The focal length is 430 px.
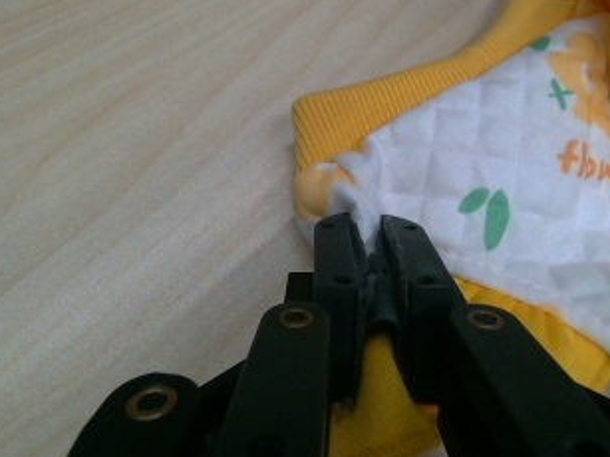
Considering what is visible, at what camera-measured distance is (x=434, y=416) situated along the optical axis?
76 millimetres

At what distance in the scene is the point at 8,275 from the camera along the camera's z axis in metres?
0.110

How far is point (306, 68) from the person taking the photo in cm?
13.8

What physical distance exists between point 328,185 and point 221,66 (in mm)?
63

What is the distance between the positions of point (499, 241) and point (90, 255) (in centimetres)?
10.3

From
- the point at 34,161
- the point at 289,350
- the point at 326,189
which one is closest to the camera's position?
the point at 289,350

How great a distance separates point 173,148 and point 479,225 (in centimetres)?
8.6

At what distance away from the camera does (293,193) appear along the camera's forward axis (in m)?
0.113

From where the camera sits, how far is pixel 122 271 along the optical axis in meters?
0.112

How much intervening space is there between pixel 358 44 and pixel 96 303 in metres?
0.111

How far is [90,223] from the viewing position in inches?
4.56

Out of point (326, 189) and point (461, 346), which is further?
point (326, 189)

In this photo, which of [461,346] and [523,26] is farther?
[523,26]

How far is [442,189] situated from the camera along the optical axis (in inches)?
4.13

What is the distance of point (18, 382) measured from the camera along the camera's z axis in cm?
10.2

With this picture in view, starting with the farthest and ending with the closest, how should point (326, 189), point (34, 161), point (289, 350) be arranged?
point (34, 161), point (326, 189), point (289, 350)

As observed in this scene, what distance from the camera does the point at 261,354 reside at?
0.062 metres

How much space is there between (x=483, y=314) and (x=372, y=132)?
57 millimetres

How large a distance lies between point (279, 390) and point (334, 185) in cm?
5.3

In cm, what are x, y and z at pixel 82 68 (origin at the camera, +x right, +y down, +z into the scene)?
(-6.6, -4.8, 13.2)

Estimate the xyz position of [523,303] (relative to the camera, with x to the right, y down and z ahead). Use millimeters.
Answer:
(51, 17, 97)

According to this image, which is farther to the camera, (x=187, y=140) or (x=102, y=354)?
(x=187, y=140)

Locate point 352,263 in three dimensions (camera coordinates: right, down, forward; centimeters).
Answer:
(0.9, 0.7, 8.1)
